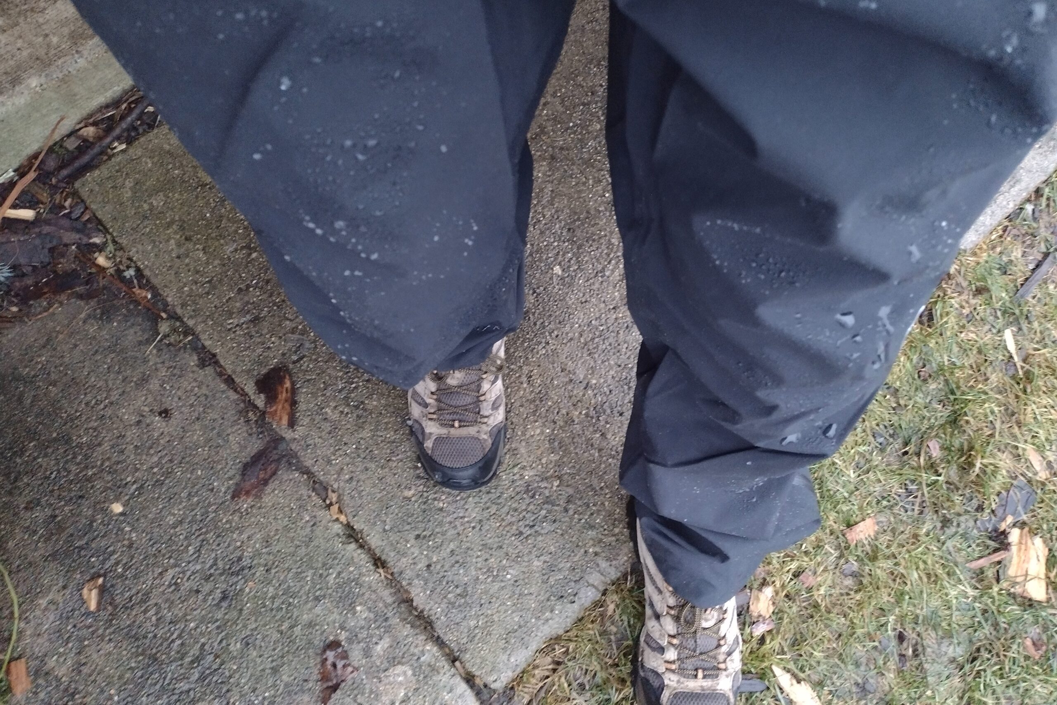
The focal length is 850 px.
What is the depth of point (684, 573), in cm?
78.9
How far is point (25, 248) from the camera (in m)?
0.954
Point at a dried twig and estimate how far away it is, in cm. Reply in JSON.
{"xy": [102, 144], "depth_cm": 100.0}
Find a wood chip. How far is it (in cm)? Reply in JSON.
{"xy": [1027, 565], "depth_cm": 92.4}
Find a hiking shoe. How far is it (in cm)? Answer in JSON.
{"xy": [685, 646], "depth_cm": 83.5}
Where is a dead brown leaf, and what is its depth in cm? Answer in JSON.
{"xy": [278, 395], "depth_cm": 92.8}
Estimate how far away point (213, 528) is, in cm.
87.5
